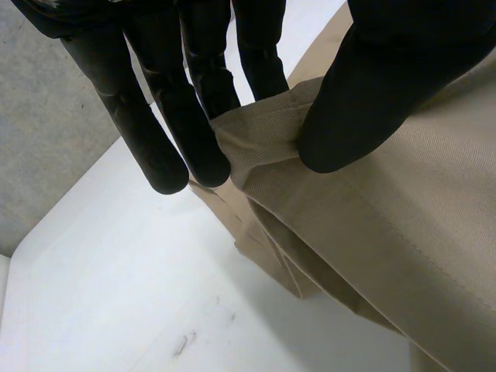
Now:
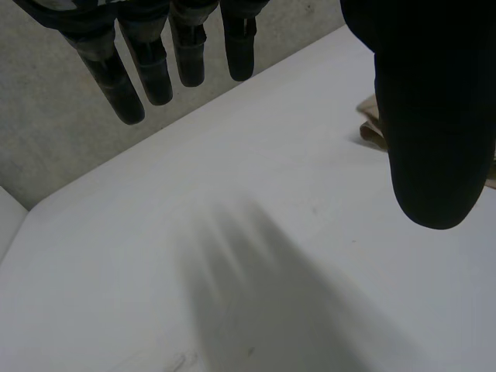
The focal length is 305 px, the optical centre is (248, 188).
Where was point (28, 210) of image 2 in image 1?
[9, 257]
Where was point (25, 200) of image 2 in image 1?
[2, 247]
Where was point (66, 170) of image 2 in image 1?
[33, 209]
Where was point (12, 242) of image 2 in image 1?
[5, 291]
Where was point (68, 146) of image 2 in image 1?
[27, 186]
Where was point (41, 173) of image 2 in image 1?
[9, 219]
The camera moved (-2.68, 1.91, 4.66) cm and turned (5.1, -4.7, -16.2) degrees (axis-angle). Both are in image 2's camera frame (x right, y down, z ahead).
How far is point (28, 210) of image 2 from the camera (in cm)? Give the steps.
In image 1: (9, 257)
Lens distortion: small
With the camera's turn undone = (9, 257) rotated by (-5.1, 4.7, 16.2) degrees = (31, 217)
Shift in y = 217 − 210 = 7 px, too small to triangulate
Depth ≈ 66.1 cm
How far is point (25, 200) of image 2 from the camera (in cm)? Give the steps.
In image 1: (2, 247)
Lens distortion: small
With the camera's turn undone = (2, 247) rotated by (-5.1, 4.7, 16.2) degrees = (28, 206)
Shift in y = 206 − 200 = 6 px, too small to triangulate
Depth ≈ 65.2 cm
